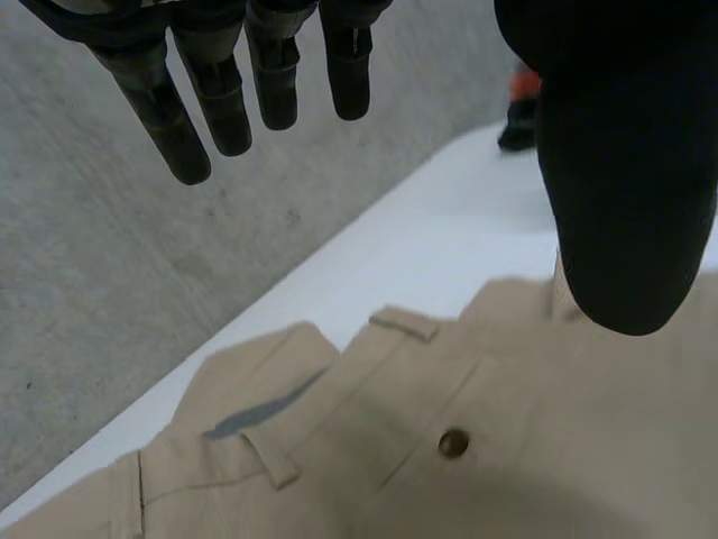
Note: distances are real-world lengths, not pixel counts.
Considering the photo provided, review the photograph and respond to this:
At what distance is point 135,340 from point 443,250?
429mm

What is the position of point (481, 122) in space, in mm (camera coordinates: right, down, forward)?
(280, -346, 1009)

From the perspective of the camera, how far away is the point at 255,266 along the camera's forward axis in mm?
696

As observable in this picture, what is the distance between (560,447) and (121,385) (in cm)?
56.2

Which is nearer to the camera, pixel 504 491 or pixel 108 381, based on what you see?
pixel 504 491

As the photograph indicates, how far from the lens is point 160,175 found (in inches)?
24.10

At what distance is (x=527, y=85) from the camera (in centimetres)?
60.9

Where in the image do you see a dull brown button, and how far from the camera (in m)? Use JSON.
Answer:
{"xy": [452, 444], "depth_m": 0.251}

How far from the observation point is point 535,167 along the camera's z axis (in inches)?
21.90

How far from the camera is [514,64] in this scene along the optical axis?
42.34 inches

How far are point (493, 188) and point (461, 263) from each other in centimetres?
18.1

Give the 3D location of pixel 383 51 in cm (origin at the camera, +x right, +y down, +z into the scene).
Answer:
(4.4, -42.4, 83.7)

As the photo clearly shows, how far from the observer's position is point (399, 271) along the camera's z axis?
0.500m

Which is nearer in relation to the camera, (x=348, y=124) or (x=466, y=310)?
(x=466, y=310)

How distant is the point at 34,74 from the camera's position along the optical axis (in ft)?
1.729

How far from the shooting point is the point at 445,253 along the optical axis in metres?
0.478

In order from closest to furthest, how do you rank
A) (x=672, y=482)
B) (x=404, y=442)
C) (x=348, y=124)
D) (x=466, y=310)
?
(x=672, y=482) → (x=404, y=442) → (x=466, y=310) → (x=348, y=124)

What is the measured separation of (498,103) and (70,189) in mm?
904
